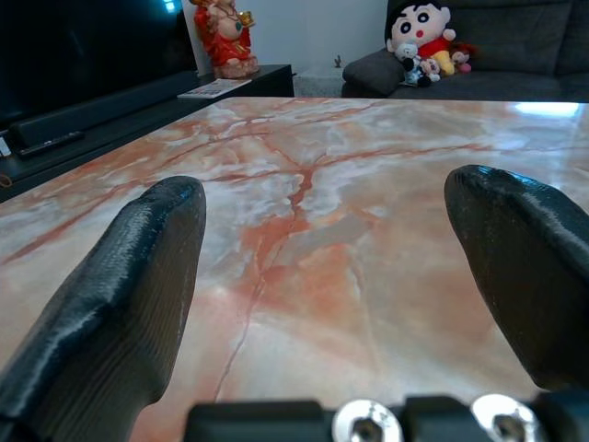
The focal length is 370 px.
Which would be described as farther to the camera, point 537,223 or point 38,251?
point 38,251

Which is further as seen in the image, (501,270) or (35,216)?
(35,216)

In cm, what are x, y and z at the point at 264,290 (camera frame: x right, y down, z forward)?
(-2.1, 5.0, 26.2)

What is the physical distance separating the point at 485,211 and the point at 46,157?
3.343 feet

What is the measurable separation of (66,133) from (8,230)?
70.6cm

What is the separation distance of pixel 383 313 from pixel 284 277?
0.251 ft

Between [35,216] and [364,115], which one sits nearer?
[35,216]

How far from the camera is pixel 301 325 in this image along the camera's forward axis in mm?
228

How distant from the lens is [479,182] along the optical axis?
0.277ft

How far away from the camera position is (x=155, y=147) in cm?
57.9

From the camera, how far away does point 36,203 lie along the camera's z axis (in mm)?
455

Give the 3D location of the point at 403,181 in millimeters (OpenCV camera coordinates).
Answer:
(110, -38, 373)

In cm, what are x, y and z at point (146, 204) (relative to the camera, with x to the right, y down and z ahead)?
(-2.9, -0.3, 7.3)

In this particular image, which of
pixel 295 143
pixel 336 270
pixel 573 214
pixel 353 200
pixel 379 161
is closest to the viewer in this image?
pixel 573 214

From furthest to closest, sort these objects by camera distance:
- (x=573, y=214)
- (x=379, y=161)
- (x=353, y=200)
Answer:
(x=379, y=161), (x=353, y=200), (x=573, y=214)

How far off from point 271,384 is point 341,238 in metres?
0.14

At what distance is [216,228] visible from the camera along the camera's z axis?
13.40 inches

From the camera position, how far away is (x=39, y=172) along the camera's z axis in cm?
83.7

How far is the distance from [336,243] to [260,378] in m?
0.13

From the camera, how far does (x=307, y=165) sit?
0.44 m

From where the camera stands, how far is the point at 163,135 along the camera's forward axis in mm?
627

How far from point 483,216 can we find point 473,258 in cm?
1.3

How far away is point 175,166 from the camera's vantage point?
1.635 ft
